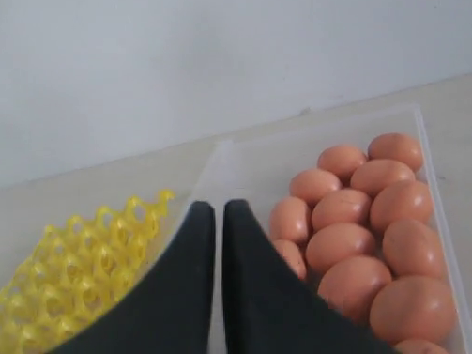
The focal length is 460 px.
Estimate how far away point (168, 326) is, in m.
0.07
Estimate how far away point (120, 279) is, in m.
0.50
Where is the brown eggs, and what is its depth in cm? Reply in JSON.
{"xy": [345, 227], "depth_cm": 39.6}
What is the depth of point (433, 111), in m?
0.58
